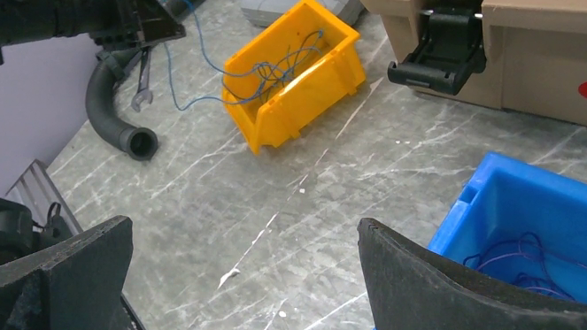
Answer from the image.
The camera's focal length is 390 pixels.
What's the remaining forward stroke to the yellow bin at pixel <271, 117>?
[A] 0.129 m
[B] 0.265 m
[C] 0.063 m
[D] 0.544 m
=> [B] 0.265 m
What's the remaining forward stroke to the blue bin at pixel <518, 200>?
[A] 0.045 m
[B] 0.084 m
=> [B] 0.084 m
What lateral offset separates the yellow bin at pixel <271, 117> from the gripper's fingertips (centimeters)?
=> 2.0 cm right
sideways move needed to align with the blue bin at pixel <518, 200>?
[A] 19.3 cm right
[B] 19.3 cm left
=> [A] 19.3 cm right
